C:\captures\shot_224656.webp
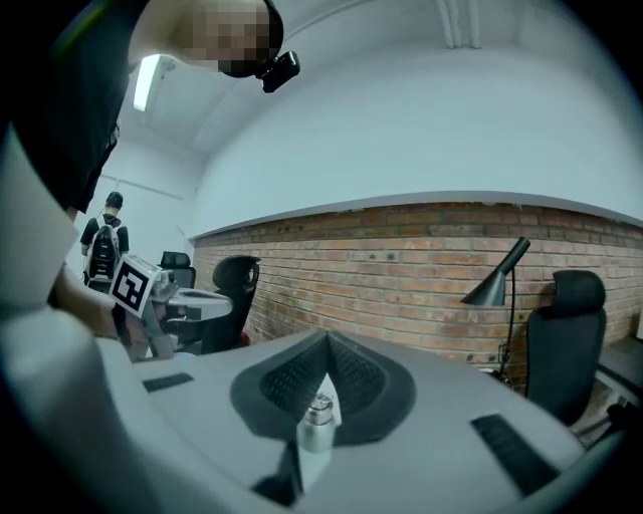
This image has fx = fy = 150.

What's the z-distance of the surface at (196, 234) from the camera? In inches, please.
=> Approximately 72.9 inches.
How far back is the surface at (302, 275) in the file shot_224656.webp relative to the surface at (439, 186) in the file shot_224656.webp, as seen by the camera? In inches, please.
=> Approximately 17.0 inches.
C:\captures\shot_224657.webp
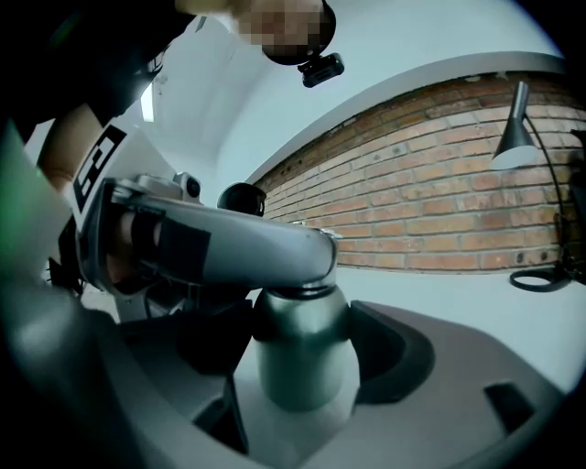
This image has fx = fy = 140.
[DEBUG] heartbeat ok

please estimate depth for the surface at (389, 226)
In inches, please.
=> Approximately 18.0 inches.
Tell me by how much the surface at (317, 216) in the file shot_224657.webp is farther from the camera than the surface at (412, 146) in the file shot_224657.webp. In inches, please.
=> Approximately 13.9 inches.
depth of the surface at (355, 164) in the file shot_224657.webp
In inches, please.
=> Approximately 21.9 inches.
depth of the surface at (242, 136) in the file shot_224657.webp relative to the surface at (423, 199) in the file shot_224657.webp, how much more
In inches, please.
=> Approximately 41.5 inches.
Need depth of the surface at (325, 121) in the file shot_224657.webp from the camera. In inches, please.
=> Approximately 21.6 inches.
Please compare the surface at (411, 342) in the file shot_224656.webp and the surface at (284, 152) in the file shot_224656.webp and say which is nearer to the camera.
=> The surface at (411, 342) in the file shot_224656.webp.
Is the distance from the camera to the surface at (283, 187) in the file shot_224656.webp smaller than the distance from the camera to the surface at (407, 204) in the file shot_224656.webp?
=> No.
